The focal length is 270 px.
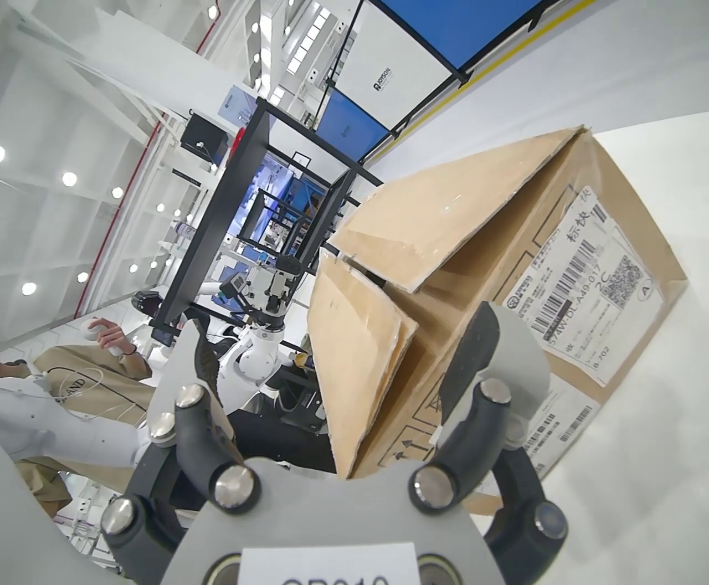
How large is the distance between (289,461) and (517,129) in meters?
1.939

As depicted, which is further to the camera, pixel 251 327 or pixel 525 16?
pixel 525 16

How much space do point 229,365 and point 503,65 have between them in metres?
2.630

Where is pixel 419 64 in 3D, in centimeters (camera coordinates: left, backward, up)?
(-68.1, -238.5, 208.4)

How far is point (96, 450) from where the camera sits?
0.498 metres

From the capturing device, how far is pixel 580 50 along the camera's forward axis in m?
1.205

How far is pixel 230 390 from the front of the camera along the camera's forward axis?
59.9cm

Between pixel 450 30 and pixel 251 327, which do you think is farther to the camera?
pixel 450 30

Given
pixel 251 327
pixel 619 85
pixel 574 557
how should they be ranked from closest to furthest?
pixel 574 557, pixel 251 327, pixel 619 85

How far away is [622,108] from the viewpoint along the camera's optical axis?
0.901 meters

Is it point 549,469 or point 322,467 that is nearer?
point 549,469

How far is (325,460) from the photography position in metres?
0.984

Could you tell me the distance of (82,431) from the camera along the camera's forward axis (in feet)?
1.608

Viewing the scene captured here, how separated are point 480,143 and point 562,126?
59.3cm

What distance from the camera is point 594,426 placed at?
203 mm

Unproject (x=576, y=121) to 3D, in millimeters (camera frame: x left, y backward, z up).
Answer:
(-1005, -1083, 733)

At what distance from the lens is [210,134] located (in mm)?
2964

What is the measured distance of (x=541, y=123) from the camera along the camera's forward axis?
1271mm

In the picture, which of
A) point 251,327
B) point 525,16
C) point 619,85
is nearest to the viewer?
point 251,327

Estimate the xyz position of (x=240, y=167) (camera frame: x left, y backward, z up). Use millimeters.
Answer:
(332, -828, 377)

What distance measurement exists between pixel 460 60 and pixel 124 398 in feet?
10.381

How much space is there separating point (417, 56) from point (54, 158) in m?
4.915

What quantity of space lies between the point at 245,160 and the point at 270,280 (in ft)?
1.726
